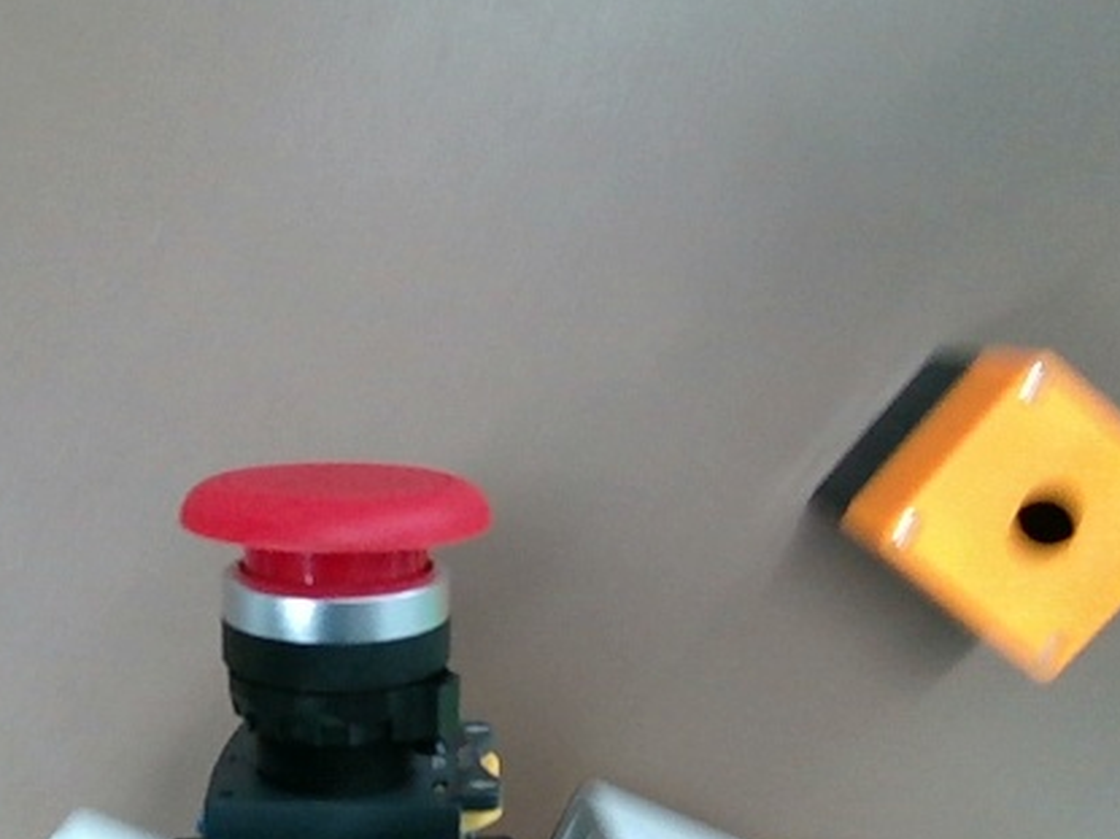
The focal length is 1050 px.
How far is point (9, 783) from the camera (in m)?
0.41
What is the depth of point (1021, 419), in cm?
32.0
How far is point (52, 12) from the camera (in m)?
0.35
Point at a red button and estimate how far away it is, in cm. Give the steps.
Location: (322, 527)
Edge pixels: (190, 530), (484, 530)
Size in pixels = 484 - 190 = 294 px
Physical size ≈ 3.9 cm
Distance = focal length × physical size / size in pixels = 1050 × 3.9 / 294 = 13.9 cm
